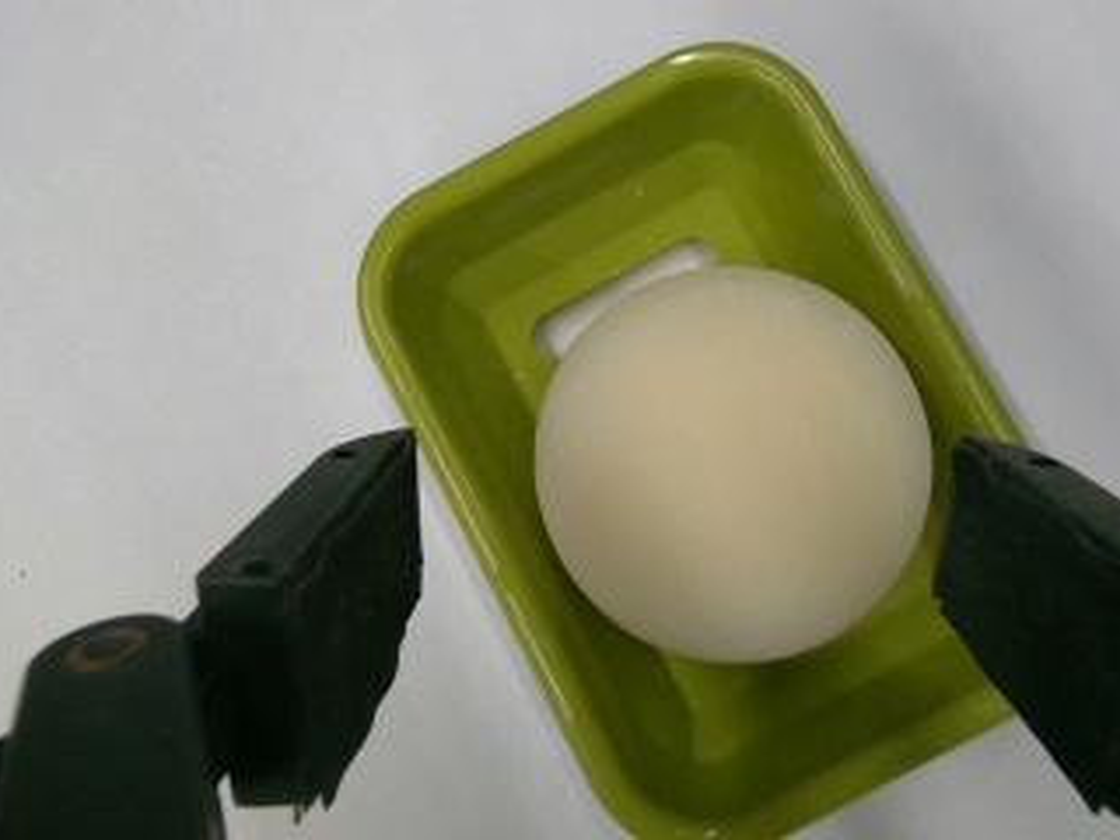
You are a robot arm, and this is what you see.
Judging by the image, how wide do you think the ball located at 733,463 is (m)?
Answer: Approximately 0.065 m.
How far off is the ball located at 733,463 from whoever took this picture (m)?
Answer: Approximately 0.120 m.
Checking: how far is the green tray located at 442,264 from my camera right now (m)?
Answer: Approximately 0.148 m.
